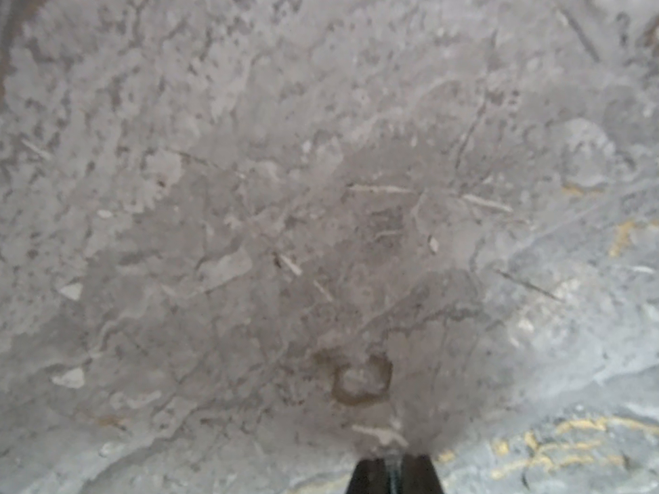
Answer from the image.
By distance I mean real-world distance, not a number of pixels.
> How distant is the point at [401, 181] from the point at [63, 385]?
about 8.1 centimeters
> So how far is the point at [652, 93] from the point at [301, 63]?
about 6.1 centimeters
> Which is nearest the camera out of the point at [652, 93] and the point at [208, 480]?
the point at [652, 93]
> What depth does the camera see the point at [324, 303] at?
about 9.2 centimeters
